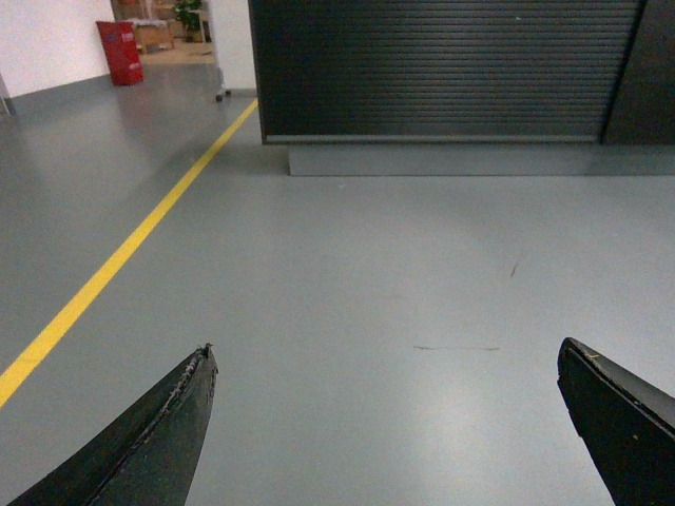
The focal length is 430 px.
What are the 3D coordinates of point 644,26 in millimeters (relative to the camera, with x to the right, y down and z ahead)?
(1037, -822, 1472)

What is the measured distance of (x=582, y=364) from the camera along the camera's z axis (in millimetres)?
89

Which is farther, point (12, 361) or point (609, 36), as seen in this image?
point (609, 36)

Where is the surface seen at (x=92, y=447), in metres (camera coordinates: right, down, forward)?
(-0.043, 0.031, 0.071)

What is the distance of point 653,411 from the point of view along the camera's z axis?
0.07 m

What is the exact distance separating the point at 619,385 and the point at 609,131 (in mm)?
1923

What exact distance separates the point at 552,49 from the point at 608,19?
0.19m

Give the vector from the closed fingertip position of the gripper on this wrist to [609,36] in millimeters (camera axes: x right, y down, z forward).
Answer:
(921, -827, 1398)

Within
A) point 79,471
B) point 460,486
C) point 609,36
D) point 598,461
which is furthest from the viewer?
point 609,36

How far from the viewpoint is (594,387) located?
85 millimetres

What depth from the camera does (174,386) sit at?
8.3 centimetres

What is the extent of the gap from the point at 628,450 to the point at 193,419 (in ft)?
0.28

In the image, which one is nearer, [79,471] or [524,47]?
[79,471]

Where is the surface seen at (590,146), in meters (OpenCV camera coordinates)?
(1.004, -0.483, 1.745)

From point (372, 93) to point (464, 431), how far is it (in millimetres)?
1265

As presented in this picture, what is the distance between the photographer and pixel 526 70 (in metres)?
1.55

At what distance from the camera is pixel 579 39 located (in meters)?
1.51

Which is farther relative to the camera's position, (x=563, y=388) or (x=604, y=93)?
(x=604, y=93)

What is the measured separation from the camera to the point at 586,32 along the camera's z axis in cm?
149.5

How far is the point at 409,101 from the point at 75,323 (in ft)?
4.29

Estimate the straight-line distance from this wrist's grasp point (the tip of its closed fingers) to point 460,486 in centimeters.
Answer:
68.5

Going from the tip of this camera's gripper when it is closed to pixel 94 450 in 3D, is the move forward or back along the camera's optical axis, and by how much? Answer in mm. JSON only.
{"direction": "back", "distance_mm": 31}

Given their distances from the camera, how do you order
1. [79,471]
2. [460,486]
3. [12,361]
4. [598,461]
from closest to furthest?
[79,471]
[598,461]
[460,486]
[12,361]

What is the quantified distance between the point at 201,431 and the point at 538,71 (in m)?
1.80

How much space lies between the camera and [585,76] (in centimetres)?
156.4

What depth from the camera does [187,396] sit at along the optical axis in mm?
84

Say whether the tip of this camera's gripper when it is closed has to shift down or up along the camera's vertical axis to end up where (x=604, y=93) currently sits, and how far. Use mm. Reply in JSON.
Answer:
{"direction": "up", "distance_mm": 663}
